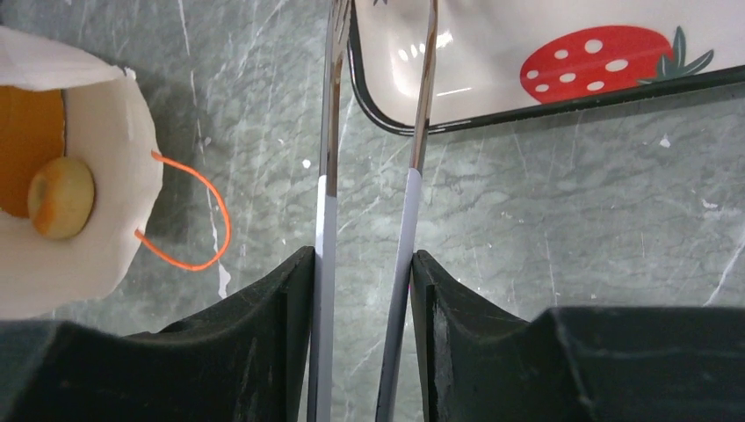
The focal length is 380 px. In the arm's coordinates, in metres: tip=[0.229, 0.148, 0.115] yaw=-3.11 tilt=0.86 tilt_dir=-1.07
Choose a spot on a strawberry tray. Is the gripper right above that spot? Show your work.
Strawberry tray: pixel (538, 57)
Spot straight below the gripper: (451, 219)
Offset right in the picture ≈ 0.049 m
Offset up in the picture ≈ 0.093 m
Picture right, in the arm's axes = (cos(yaw), sin(yaw)) = (cos(-3.11), sin(-3.11)) = (-1.000, -0.032)
Picture up, in the arm's axes = (-sin(yaw), cos(yaw)) = (0.032, -1.000)
Move = offset right × picture right + offset up × picture up = 0.049 × (-1.000, -0.032) + 0.093 × (0.032, -1.000) = (-0.046, -0.095) m
New position = tip + move = (0.229, 0.148) + (-0.046, -0.095) = (0.183, 0.053) m
Length of the move = √((-0.046)² + (-0.095)²) = 0.106 m
Lined up (within 0.02 m)? 0.106 ≥ 0.02, so no
